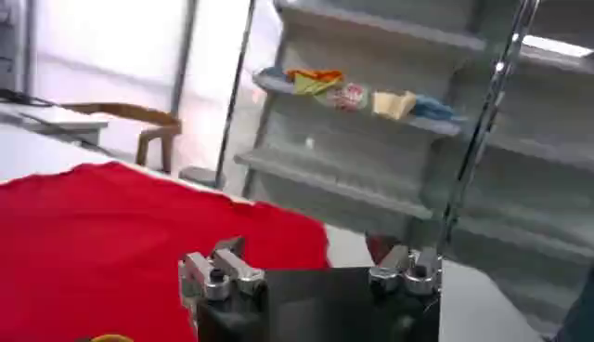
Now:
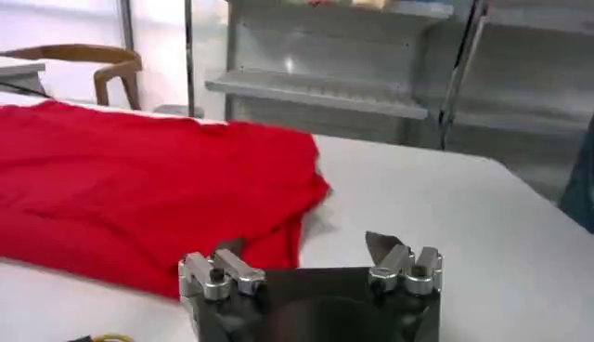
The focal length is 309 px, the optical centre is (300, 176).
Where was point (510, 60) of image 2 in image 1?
[513, 178]
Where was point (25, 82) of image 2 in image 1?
[87, 135]
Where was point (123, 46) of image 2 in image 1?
[169, 112]
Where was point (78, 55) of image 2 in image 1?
[129, 114]
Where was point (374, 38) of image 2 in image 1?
[389, 140]
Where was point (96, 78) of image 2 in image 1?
[142, 137]
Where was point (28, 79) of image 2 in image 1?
[90, 134]
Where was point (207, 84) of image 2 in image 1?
[236, 157]
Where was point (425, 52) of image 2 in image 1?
[434, 159]
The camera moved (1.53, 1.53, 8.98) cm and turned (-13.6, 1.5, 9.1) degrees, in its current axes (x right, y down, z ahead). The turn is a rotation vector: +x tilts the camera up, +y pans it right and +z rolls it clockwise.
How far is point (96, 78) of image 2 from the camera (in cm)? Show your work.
Same point in image 1: (142, 137)
Lens distortion: small
With the camera's turn undone = (142, 137) rotated by (13.6, -1.5, -9.1) degrees = (113, 87)
Parallax in x = 113 - 96 = 17 px
Pixels from centre = 113 - 300 = -187 px
Depth = (focal length × move right - pixels from centre × move ahead) / parallax = (309 × 1.53 - (-187) × 8.98) / 17 = (472.77 - (-1679.26)) / 17 = 2152.03 / 17 = 126.6 cm
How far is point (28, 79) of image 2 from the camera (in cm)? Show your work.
Same point in image 1: (90, 134)
Lens distortion: small
With the camera's turn undone = (90, 134) rotated by (13.6, -1.5, -9.1) degrees = (57, 92)
Parallax in x = 57 - 28 = 29 px
Pixels from centre = 57 - 300 = -243 px
Depth = (focal length × move right - pixels from centre × move ahead) / parallax = (309 × 1.53 - (-243) × 8.98) / 29 = (472.77 - (-2182.14)) / 29 = 2654.91 / 29 = 91.5 cm
